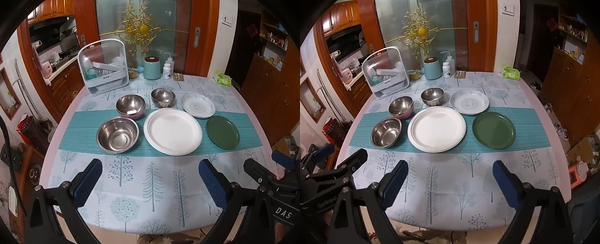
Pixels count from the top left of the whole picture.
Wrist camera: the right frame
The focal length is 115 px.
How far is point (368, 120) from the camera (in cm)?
52.5
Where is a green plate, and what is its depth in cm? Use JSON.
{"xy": [494, 130], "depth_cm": 42.4}
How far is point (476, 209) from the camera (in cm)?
27.0
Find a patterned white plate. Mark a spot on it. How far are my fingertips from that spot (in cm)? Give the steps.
Where the fingertips would meet: pixel (451, 160), depth ≈ 12.9 cm
Patterned white plate: pixel (469, 104), depth ≈ 51.9 cm
Ahead = object depth - fingertip depth = 51.9 - 12.9 = 39.0 cm
Right of the fingertips ≈ 8.9 cm
Down from the fingertips ≈ -15.0 cm
Distance = sqrt(ahead^2 + right^2 + down^2) = sqrt(39.0^2 + 8.9^2 + (-15.0)^2) = 42.7 cm
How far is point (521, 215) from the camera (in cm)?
4.5
